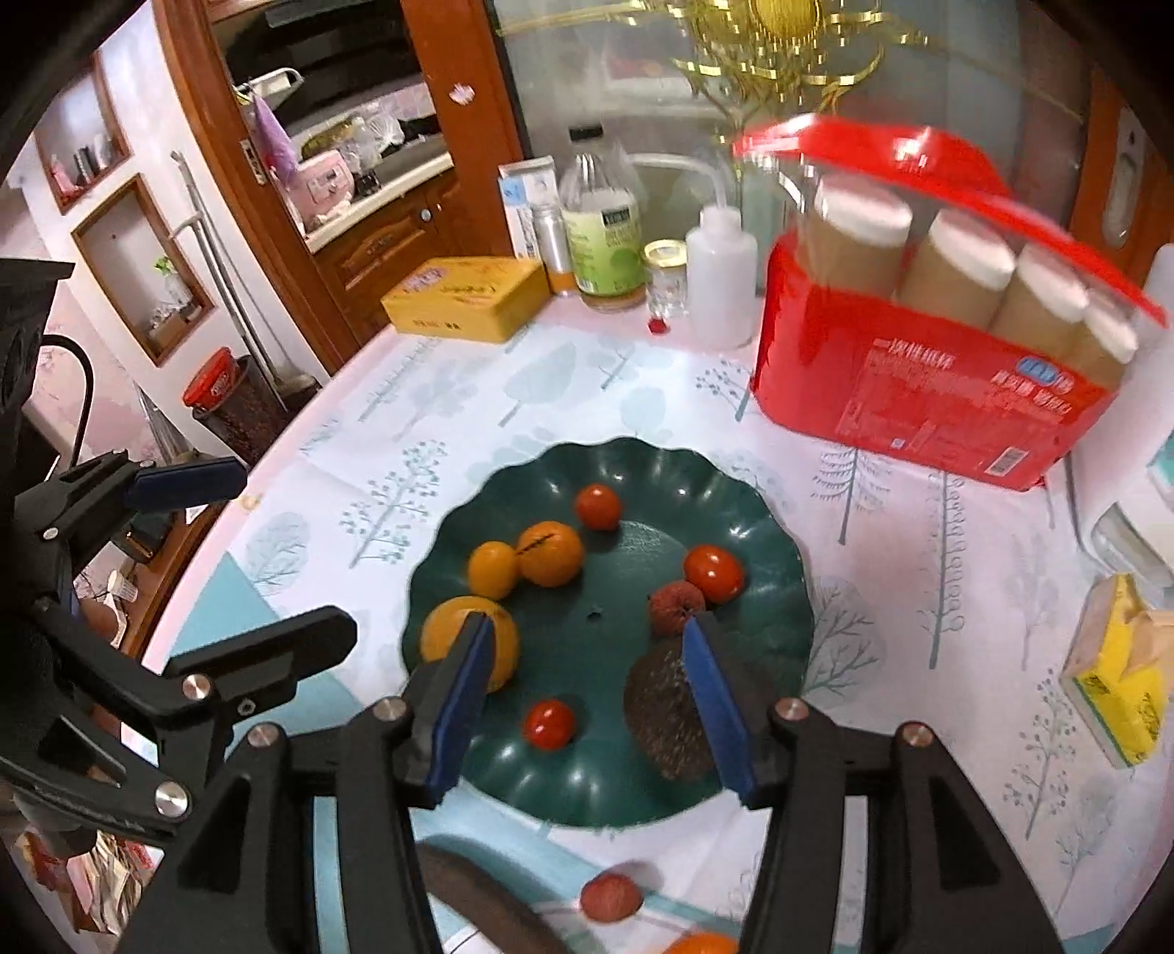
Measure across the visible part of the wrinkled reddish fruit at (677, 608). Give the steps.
True span ≈ 3.1 cm
Edges: (648, 614), (705, 603)
Span in pixels = √((705 − 648)² + (614 − 603)²) = 58 px
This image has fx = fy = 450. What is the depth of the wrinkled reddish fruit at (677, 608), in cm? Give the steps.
Depth = focal length × true span / span in pixels = 450 × 3.1 / 58 = 24.1 cm
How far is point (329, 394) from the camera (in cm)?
44.6
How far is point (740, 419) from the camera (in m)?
0.330
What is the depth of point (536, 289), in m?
0.438
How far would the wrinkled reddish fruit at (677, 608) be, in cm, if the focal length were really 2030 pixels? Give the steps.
Depth = focal length × true span / span in pixels = 2030 × 3.1 / 58 = 108.5 cm
